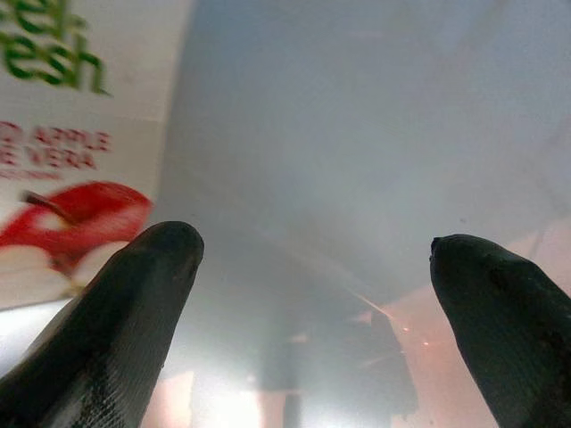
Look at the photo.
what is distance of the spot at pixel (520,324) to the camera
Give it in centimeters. 6.5
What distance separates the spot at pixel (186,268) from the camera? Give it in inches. 3.5
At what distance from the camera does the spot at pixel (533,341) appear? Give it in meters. 0.063
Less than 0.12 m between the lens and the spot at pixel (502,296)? Yes
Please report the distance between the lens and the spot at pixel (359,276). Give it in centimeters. 21.6
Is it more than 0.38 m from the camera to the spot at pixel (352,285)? No
